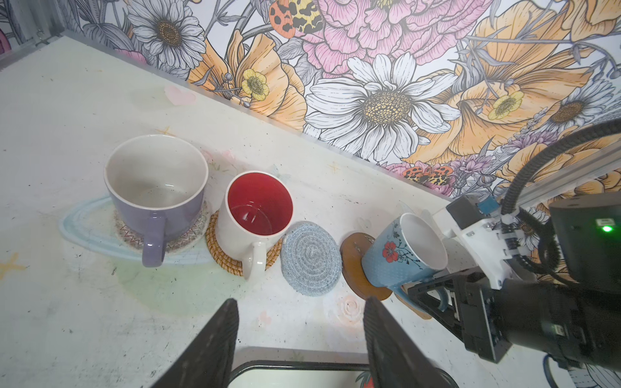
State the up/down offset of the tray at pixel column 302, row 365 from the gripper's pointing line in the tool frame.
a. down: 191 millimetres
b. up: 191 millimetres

a. down: 191 millimetres

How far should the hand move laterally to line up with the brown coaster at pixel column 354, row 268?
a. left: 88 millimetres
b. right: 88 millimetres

b. right: 88 millimetres

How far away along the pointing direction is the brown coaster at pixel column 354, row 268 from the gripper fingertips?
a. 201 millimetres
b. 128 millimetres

a. 201 millimetres

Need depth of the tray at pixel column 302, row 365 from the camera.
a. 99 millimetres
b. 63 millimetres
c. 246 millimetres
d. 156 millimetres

c. 246 millimetres

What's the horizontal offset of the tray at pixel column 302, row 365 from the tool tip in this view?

Right: 2 millimetres.

